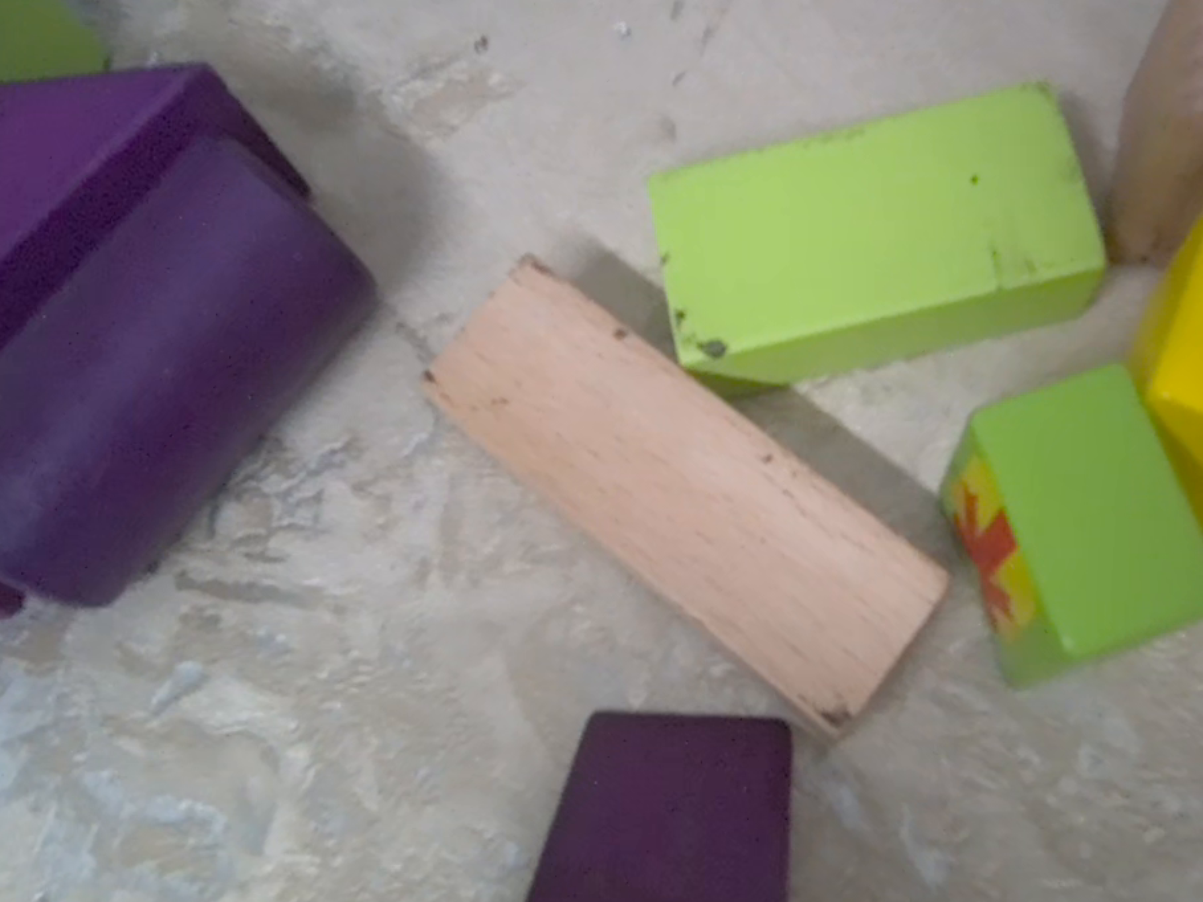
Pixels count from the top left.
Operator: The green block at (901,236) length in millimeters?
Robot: 59 mm
